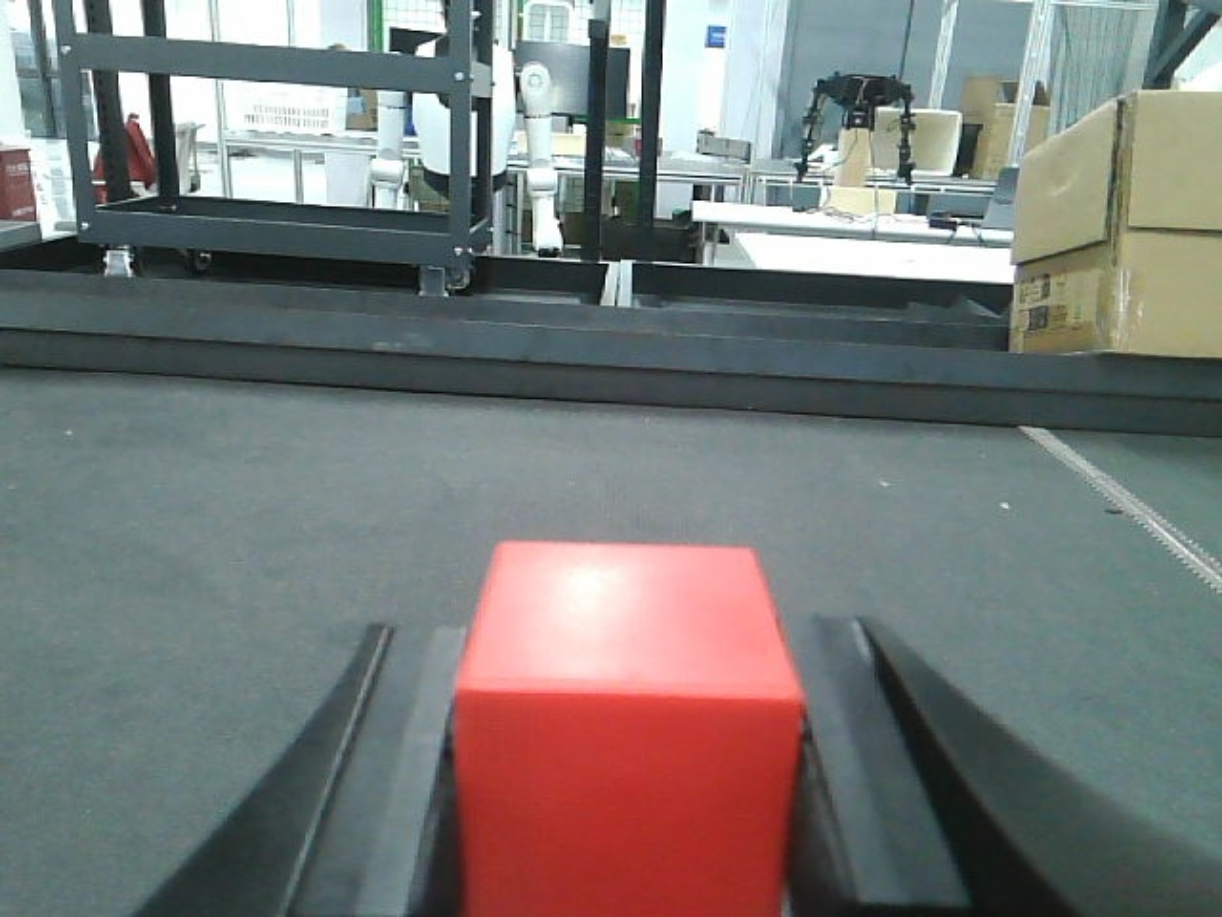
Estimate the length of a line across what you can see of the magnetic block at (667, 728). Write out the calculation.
Actual size ≈ 3.2 cm
Edge pixels: (453, 728), (802, 728)
Size in the image = 802 − 453 = 349 px
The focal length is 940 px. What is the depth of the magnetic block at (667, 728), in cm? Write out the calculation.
Depth = focal length × actual size / size in the image = 940 × 3.2 / 349 = 8.6 cm
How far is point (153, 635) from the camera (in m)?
0.544
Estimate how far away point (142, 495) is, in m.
0.718
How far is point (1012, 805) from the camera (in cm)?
7.4
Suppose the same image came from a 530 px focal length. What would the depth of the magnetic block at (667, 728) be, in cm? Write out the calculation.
Depth = focal length × actual size / size in the image = 530 × 3.2 / 349 = 4.9 cm
